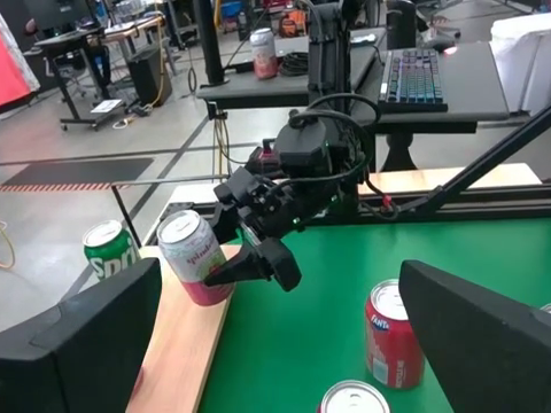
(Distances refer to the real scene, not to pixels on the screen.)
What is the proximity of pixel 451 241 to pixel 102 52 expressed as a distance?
453.7 cm

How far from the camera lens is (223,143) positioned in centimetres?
131.0

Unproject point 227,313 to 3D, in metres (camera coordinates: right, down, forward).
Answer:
(-0.074, 0.164, 0.563)

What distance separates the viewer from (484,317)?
77 mm

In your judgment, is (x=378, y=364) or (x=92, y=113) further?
(x=92, y=113)

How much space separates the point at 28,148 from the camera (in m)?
3.808

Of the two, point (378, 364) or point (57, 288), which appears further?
point (57, 288)

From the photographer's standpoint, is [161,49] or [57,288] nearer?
[57,288]

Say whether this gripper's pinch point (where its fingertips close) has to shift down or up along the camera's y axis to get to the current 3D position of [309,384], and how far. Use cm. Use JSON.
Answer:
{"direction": "down", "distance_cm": 19.8}

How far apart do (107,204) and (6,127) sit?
3201 millimetres

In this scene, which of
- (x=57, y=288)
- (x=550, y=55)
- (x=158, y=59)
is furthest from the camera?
(x=158, y=59)

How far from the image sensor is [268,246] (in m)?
0.423

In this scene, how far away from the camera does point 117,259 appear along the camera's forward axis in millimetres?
486

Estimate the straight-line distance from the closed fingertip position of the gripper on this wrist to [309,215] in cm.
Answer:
37.3

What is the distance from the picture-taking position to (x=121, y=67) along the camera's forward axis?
4.769 metres

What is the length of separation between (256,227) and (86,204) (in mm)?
2560

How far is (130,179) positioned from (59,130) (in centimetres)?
200.1

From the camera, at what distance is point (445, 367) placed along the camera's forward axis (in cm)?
8.9

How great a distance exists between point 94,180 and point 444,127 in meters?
2.759

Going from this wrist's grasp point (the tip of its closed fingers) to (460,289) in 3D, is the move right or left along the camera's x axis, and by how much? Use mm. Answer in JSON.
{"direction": "right", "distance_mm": 40}

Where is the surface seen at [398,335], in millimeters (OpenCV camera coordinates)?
(122, 128, 376)

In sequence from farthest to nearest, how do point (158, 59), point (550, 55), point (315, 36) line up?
point (158, 59), point (550, 55), point (315, 36)

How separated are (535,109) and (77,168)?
363.5cm

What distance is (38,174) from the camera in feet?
10.520

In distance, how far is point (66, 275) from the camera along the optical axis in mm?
2010

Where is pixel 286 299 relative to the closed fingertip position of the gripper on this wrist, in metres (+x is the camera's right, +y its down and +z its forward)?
(0.014, 0.123, 0.460)

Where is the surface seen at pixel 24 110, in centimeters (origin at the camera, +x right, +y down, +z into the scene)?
(-356.0, -136.2, 499.6)
